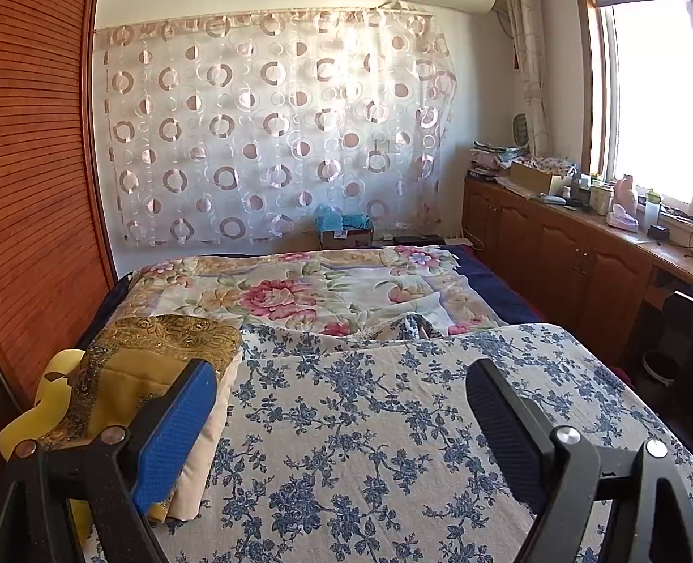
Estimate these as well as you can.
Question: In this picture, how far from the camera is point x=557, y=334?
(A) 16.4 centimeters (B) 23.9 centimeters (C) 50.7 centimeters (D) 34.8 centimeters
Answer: C

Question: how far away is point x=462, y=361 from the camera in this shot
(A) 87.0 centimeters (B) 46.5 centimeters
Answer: B

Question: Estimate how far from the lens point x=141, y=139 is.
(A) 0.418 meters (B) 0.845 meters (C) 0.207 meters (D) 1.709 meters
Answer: D

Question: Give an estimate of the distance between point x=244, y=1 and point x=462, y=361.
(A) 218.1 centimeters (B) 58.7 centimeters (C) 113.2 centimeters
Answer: A

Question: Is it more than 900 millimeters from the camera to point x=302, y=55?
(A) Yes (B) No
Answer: A

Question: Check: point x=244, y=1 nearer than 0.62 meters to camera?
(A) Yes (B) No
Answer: B

